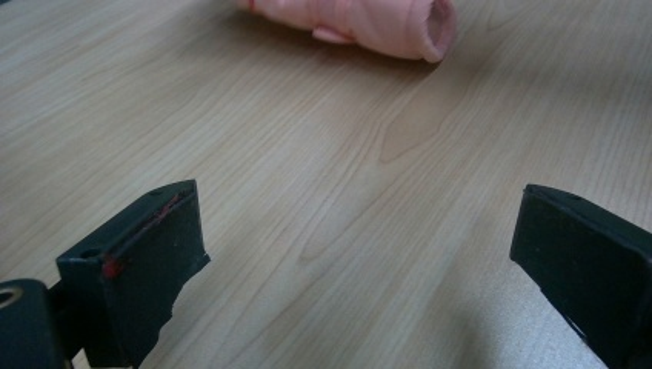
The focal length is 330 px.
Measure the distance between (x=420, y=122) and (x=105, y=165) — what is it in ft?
0.56

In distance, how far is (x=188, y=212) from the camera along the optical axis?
0.280 ft

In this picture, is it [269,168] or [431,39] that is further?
[431,39]

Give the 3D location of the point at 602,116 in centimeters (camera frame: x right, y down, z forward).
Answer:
(13.0, -3.3, 15.6)

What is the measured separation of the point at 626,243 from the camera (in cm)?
6.1

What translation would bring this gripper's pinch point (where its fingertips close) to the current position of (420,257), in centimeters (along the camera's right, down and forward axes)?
(2.6, 2.0, 1.3)

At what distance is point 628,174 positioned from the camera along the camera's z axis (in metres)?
0.14

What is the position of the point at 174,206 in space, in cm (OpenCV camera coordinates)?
(-3.6, 0.5, 8.0)

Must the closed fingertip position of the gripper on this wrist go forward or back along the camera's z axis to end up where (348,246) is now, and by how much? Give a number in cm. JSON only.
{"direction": "forward", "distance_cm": 1.9}

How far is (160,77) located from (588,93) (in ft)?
0.84

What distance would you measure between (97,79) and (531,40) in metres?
0.29

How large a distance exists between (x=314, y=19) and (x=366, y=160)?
0.10 meters

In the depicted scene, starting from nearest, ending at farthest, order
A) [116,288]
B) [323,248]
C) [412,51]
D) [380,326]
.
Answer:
[116,288] → [380,326] → [323,248] → [412,51]

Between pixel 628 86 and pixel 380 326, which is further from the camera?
pixel 628 86

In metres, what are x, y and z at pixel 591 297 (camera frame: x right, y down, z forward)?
(0.055, 0.023, 0.069)

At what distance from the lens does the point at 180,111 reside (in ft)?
0.66

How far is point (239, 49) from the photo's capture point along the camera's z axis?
0.778ft

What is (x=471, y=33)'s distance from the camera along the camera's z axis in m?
0.21

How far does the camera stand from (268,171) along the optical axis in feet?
0.53

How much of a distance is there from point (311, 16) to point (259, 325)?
0.574 feet

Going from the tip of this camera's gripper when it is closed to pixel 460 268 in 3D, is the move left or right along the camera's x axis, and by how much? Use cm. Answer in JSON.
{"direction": "right", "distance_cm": 4.0}

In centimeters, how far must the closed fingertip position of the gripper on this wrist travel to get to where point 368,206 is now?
3.1

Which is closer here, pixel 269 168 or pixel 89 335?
pixel 89 335

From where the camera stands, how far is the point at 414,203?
0.14 metres

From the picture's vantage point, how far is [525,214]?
87 millimetres

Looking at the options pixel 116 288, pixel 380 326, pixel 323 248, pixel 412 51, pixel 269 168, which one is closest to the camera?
pixel 116 288

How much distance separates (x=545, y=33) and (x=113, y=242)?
0.24 m
